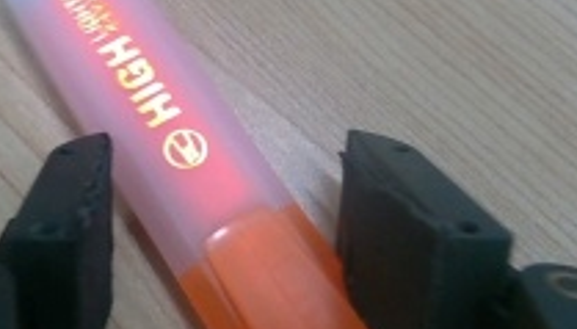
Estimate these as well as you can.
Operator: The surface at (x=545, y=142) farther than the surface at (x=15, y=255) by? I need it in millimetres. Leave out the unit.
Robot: 63
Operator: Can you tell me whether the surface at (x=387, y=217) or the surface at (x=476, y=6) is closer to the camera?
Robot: surface at (x=387, y=217)
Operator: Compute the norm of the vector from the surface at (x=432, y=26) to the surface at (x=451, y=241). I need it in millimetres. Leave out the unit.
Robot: 73
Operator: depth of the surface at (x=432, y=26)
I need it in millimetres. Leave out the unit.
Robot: 133
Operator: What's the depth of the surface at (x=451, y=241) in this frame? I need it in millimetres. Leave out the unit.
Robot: 72
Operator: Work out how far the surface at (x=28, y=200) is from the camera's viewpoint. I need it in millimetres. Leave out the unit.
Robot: 70
